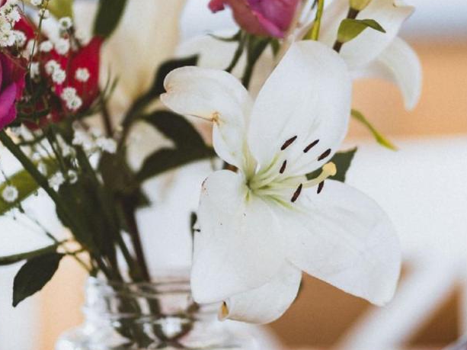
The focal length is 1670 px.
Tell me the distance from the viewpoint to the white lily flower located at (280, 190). Roughly 76.0 cm.
